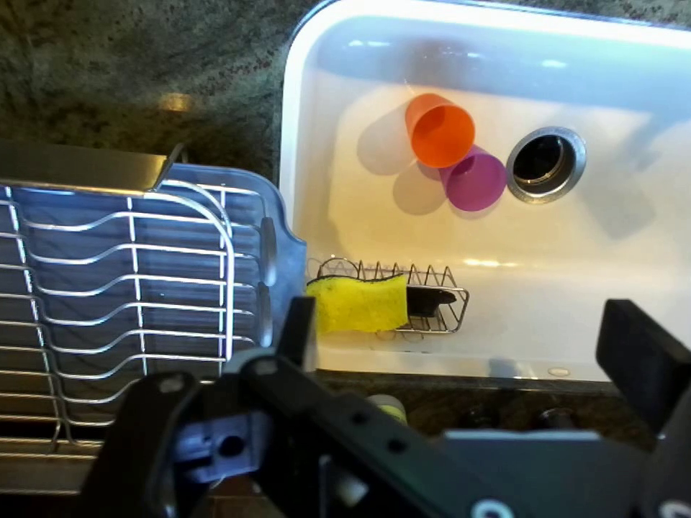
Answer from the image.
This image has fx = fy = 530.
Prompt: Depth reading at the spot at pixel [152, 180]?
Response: Its depth is about 376 mm.

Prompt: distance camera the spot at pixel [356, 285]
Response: The camera is 641 mm from the spot at pixel [356, 285].

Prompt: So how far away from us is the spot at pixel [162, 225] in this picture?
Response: It's about 451 mm away.

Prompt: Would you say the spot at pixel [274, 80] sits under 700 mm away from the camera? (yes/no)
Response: yes

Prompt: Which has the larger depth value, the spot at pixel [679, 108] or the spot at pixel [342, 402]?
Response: I'd go with the spot at pixel [679, 108].

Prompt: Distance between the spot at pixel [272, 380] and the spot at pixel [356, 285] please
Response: Straight line: 531 mm.

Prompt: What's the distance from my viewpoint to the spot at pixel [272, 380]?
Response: Roughly 111 mm.

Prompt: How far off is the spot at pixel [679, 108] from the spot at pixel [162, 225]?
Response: I get 633 mm.

